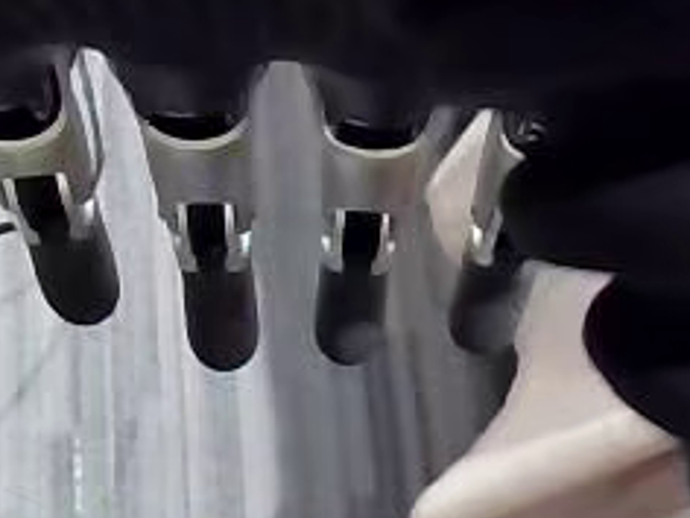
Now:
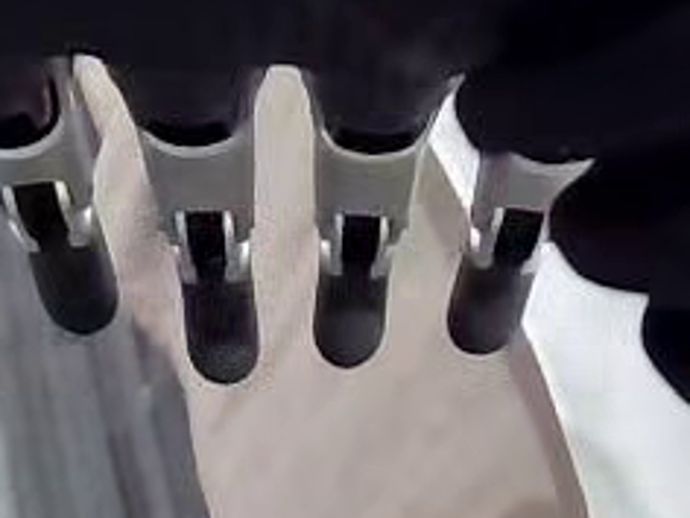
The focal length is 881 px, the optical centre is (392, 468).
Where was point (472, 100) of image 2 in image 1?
on the gripper
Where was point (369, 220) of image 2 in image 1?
on the gripper
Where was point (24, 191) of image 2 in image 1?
on the gripper
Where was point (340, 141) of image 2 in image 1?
on the gripper
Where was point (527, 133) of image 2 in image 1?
on the gripper
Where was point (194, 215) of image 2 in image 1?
on the gripper
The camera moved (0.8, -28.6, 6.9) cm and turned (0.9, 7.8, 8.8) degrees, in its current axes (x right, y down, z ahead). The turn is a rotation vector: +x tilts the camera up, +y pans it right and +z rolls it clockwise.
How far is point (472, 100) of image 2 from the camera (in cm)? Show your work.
In image 1: it moves with the camera, so can't triangulate
Estimated depth ≈ 6.8 cm
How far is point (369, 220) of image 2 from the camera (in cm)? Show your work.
In image 1: it moves with the camera, so can't triangulate
Estimated depth ≈ 15.0 cm
